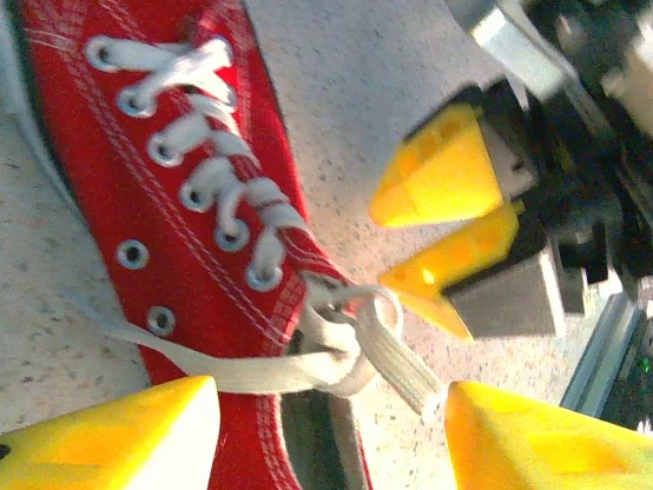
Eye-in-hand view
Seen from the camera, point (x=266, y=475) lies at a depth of 12.1 centimetres.
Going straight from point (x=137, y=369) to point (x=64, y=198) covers 6.2 centimetres.
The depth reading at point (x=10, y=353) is 13.6 centimetres.
